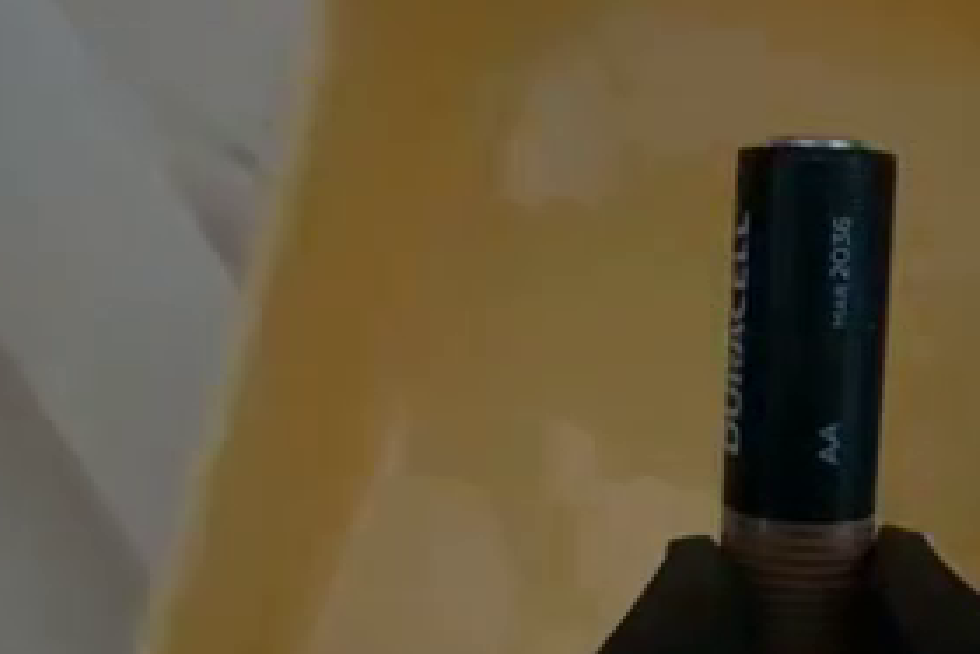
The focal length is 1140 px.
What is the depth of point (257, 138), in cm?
19.1
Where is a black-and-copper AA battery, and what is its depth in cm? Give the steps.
Pixel: (813, 215)
Edges: (724, 411), (878, 419)
Apparent span = √((878 − 724)² + (419 − 411)²) = 154 px
Real span ≈ 1.3 cm
Depth = focal length × real span / apparent span = 1140 × 1.3 / 154 = 9.6 cm
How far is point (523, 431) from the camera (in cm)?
19.6
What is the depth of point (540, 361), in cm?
19.5
